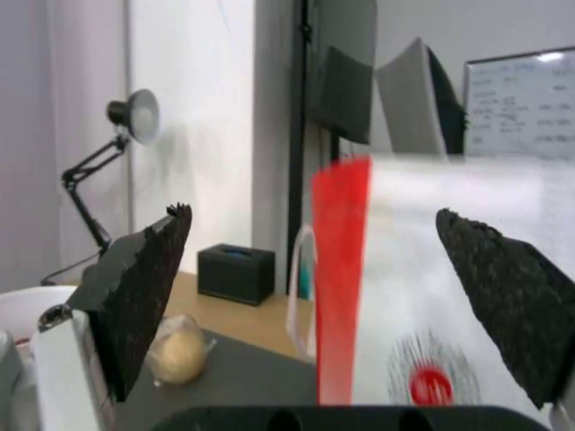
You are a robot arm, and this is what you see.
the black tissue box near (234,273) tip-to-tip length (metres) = 0.227
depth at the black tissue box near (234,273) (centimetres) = 81.8
